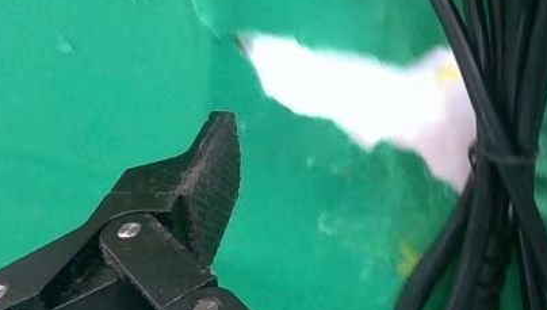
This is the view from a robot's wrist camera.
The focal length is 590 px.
**Question:** Checking: how far is the spot at pixel (132, 42) from my camera right now?
[A] 240 mm
[B] 161 mm
**Answer:** A

**Question:** how far away is the spot at pixel (447, 76) from the camera in this shot
[A] 372 mm
[B] 89 mm
[C] 758 mm
[D] 182 mm
**Answer:** D

**Question:** Relative to the camera, is the spot at pixel (34, 31) nearer than the spot at pixel (417, 256)?
[A] Yes
[B] No
**Answer:** B

**Question:** What is the distance between the camera and the spot at pixel (0, 75)?
[A] 275 mm
[B] 552 mm
**Answer:** A

**Question:** Is the spot at pixel (516, 186) nearer the camera than the spot at pixel (416, 14), or is it the reverse?
[A] the spot at pixel (416, 14)
[B] the spot at pixel (516, 186)
**Answer:** B

**Question:** How far is the spot at pixel (416, 14) away from the spot at pixel (34, 31)?
[A] 301 mm
[B] 163 mm
**Answer:** B

**Question:** how far is the spot at pixel (417, 256) from the spot at pixel (447, 76) in real life
[A] 89 mm
[B] 61 mm
**Answer:** B

